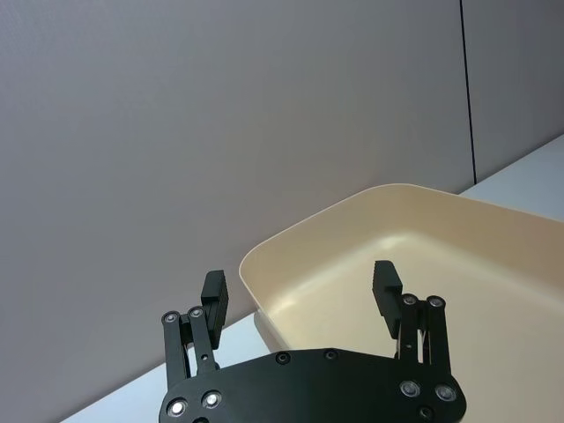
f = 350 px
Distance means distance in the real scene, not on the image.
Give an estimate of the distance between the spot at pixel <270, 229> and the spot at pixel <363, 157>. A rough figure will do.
Around 15 centimetres
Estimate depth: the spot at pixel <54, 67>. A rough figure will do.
Around 28 centimetres
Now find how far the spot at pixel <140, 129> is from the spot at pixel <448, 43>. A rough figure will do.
Around 41 centimetres
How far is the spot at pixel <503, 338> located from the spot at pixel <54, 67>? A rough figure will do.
Around 45 centimetres
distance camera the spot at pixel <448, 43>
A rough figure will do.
Around 46 centimetres
